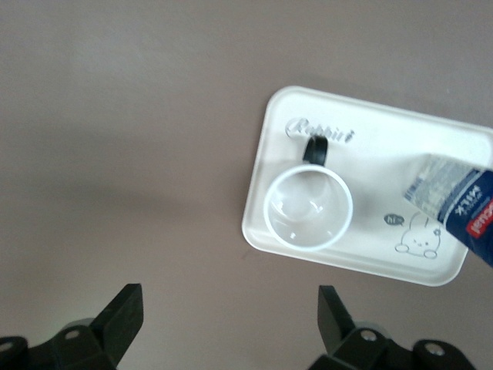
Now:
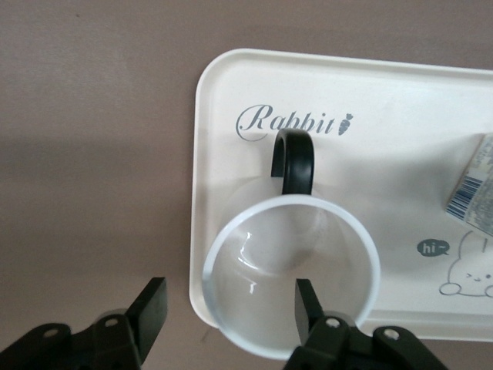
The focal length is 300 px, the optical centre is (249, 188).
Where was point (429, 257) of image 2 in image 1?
[390, 225]
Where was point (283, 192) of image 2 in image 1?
[309, 165]
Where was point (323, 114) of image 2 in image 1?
[337, 129]
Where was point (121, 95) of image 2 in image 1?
[223, 102]
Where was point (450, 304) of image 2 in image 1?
[401, 258]
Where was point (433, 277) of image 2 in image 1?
[392, 238]
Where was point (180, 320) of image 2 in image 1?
[232, 242]
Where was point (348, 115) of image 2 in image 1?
[351, 131]
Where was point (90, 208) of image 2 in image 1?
[192, 165]
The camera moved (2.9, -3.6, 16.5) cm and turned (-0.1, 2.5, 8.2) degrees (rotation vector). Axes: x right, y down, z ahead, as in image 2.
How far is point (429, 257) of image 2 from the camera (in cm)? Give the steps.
Same point in image 1: (390, 225)
Lens distortion: small
With the camera's turn undone = (390, 225) rotated by (0.1, -2.5, -8.2) degrees = (378, 205)
Shift in y = 205 − 257 = -52 px
Pixels from centre = 205 − 188 = 17 px
Depth = (focal length × move down − pixels from centre × move ahead) ÷ shift = (300 × (-3.6) − 17 × 16.5) ÷ (-52) = (-1080 − 280.5) ÷ (-52) = -1360.5 ÷ (-52) = 26.2 cm
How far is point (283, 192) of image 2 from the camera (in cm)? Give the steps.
Same point in image 1: (309, 165)
Lens distortion: small
With the camera's turn undone = (309, 165) rotated by (0.1, -2.5, -8.2) degrees = (292, 157)
Shift in y = 157 − 192 = -35 px
Pixels from centre = 157 − 188 = -31 px
Depth = (focal length × move down − pixels from centre × move ahead) ÷ shift = (300 × (-3.6) − (-31) × 16.5) ÷ (-35) = (-1080 − (-511.5)) ÷ (-35) = -568.5 ÷ (-35) = 16.2 cm
